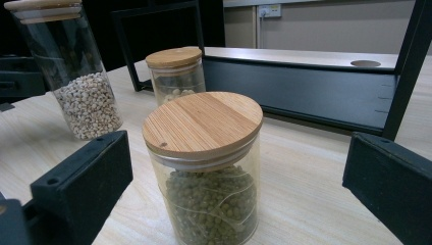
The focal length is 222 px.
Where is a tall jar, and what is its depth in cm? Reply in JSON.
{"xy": [76, 76], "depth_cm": 26.9}
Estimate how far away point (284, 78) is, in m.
0.421
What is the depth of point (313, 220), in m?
0.167
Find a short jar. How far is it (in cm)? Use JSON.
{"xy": [207, 174], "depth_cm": 11.8}
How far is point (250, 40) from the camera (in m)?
2.062
